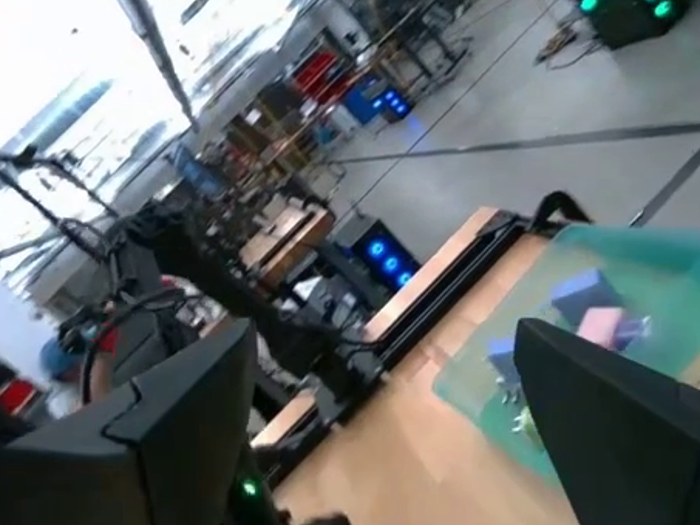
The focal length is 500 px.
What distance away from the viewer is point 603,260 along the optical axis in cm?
56.9

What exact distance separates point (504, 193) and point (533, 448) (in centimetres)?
261.2

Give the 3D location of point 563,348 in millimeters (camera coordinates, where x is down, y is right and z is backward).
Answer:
(15, 38, -89)

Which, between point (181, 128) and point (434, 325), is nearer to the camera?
point (434, 325)

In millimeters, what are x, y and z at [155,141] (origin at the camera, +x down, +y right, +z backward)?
(-1214, -1947, -4967)

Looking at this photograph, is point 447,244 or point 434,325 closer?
point 434,325

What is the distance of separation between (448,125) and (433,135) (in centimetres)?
21.3

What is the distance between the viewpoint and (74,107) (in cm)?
462.4

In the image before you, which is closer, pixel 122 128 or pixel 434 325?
pixel 434 325

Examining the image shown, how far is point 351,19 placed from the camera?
209.94 inches

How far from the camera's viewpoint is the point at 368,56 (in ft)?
17.996

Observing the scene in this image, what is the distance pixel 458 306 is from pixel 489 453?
27.8cm

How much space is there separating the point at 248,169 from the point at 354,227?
2962 mm

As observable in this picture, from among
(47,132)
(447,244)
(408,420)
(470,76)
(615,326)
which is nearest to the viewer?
(615,326)

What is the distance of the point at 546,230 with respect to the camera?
71.2cm

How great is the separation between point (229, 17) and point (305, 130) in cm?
134.2

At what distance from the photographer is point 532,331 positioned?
0.332 ft

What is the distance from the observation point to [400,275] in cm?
267.9

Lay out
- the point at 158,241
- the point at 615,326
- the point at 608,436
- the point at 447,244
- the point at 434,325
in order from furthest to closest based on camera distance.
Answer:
the point at 447,244 → the point at 434,325 → the point at 158,241 → the point at 615,326 → the point at 608,436

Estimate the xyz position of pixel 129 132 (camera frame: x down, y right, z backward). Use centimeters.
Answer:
(-127.9, -216.3, -485.3)

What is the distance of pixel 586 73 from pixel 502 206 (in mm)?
1266

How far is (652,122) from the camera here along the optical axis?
2352 millimetres

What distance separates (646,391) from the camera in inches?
2.84
